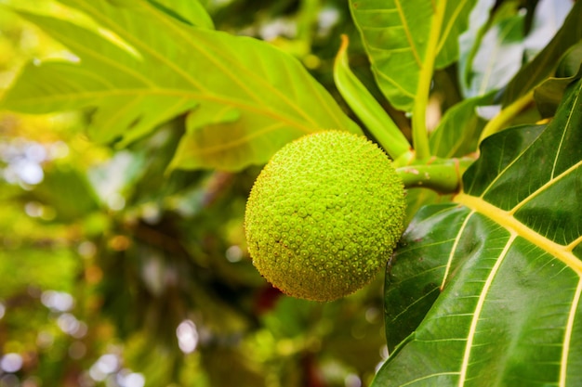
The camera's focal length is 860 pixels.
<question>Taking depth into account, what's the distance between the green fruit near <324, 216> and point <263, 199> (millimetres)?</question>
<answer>48 mm</answer>
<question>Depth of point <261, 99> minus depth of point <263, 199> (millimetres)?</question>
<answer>142 mm</answer>
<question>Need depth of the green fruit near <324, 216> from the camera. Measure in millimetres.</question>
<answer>560 mm</answer>
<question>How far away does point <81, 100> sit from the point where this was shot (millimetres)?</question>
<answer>789 mm</answer>
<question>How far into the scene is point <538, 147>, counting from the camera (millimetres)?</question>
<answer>573 mm</answer>
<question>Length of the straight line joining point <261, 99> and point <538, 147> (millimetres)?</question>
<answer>247 mm</answer>
